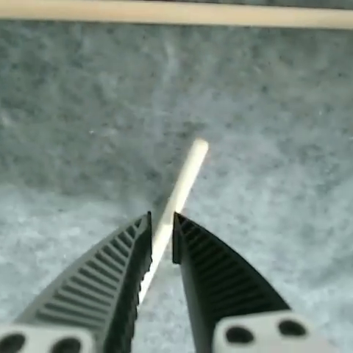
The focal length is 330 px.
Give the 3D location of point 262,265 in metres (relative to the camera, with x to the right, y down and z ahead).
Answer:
(0.051, 0.053, 0.195)

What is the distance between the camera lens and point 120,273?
0.321 feet

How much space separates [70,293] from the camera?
0.293ft

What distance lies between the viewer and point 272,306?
8.5 centimetres

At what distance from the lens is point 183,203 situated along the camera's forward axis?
172 mm

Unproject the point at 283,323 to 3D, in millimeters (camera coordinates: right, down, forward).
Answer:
(24, 33, 75)

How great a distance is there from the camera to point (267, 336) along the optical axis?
7.1cm

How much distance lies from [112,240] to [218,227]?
8.3 cm

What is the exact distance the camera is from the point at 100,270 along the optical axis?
9.8cm

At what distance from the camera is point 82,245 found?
17.9 cm

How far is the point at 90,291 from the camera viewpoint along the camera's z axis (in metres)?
0.090

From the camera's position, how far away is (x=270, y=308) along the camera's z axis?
0.084 m

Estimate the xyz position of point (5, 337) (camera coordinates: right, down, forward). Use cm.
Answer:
(-3.6, 3.4, 7.2)
